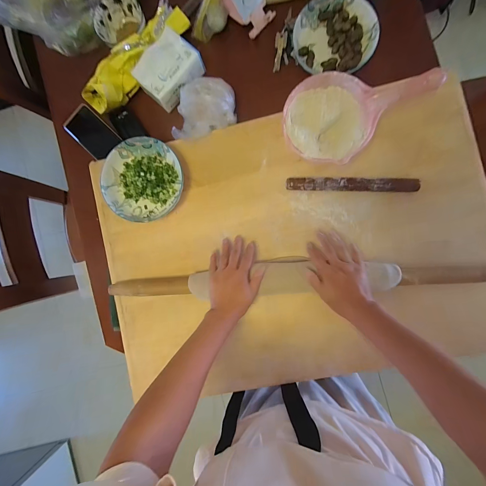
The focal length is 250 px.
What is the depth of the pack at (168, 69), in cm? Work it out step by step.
Endpoints: (190, 44), (147, 94)
Actual size ≈ 14.9 cm
Size in pixels = sqrt((190 - 147)^2 + (94 - 44)^2) = 66 px
Distance from the camera = focal length * actual size / size in pixels = 250 * 14.9 / 66 = 56.4 cm
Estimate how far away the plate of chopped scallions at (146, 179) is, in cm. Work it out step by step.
Endpoints: (142, 136), (142, 222)
Actual size ≈ 18.6 cm
Size in pixels = 222 - 136 = 86 px
Distance from the camera = focal length * actual size / size in pixels = 250 * 18.6 / 86 = 54.1 cm
